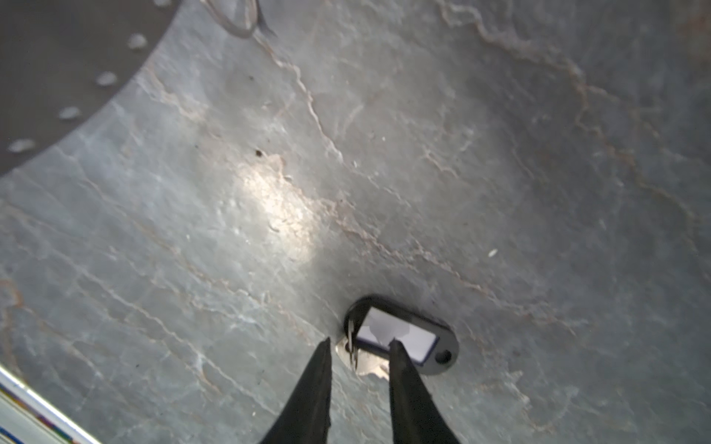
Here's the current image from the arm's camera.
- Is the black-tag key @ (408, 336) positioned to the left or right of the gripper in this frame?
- right
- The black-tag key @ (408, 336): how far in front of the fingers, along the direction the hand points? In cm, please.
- 0.6 cm
